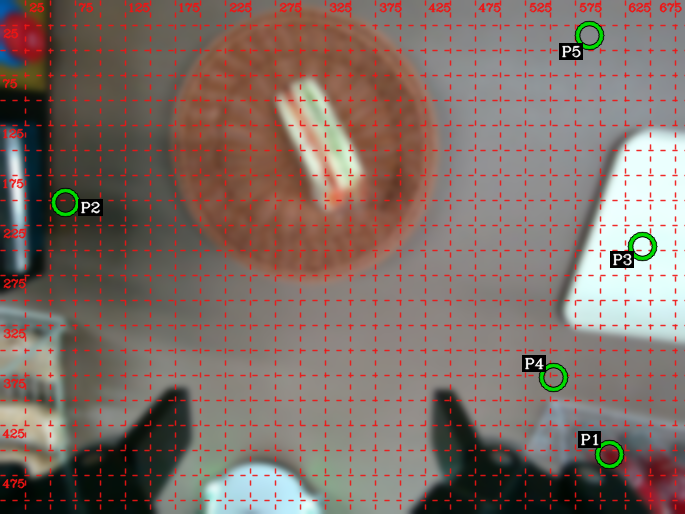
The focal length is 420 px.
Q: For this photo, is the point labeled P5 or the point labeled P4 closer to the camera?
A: The point labeled P5.
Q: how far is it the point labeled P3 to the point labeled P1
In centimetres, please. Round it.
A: 30 cm.
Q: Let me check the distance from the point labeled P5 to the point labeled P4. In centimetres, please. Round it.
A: 45 cm.
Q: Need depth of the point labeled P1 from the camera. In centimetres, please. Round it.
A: 59 cm.
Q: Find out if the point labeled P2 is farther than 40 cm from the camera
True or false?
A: True.
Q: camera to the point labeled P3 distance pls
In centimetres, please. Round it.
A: 54 cm.
